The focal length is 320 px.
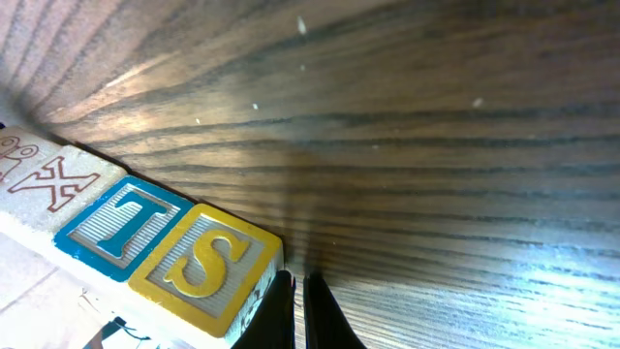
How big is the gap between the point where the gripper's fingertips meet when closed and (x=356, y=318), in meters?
0.02

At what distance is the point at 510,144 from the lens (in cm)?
4.3

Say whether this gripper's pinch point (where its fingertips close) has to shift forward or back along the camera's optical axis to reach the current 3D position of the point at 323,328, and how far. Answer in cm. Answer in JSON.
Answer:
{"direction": "back", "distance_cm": 3.3}

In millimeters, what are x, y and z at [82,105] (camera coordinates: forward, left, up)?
(94, 68, 20)

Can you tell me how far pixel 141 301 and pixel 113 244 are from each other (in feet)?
0.06

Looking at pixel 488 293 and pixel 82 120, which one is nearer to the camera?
pixel 488 293

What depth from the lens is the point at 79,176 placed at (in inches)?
4.00

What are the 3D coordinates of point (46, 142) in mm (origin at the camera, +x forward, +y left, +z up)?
(116, 97, 11)

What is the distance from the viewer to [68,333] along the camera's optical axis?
574mm

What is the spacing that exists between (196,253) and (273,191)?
0.098 feet

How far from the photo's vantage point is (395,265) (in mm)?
72

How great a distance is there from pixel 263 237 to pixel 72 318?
2.277ft

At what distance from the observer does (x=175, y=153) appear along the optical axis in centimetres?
8.6

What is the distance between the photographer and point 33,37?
3.24 inches

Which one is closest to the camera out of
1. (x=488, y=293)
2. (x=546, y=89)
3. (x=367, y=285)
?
(x=546, y=89)

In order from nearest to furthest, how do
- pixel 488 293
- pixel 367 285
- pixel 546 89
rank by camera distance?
pixel 546 89 → pixel 488 293 → pixel 367 285

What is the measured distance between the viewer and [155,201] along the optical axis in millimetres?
97

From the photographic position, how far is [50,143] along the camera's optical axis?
0.379ft

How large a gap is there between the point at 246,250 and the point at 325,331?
0.03 meters

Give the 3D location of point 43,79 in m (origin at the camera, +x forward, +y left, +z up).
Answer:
(0.095, 0.081, 0.029)

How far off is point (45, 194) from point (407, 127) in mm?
109

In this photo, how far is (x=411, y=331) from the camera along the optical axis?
89 mm

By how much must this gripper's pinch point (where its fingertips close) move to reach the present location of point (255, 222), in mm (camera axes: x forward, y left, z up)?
(-4, 15, 21)

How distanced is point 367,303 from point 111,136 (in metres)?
0.09

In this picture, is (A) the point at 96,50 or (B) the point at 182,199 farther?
(B) the point at 182,199

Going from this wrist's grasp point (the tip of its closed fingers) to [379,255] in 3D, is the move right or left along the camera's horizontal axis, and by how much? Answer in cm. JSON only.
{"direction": "right", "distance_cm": 1.7}

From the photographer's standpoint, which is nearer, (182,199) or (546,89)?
(546,89)
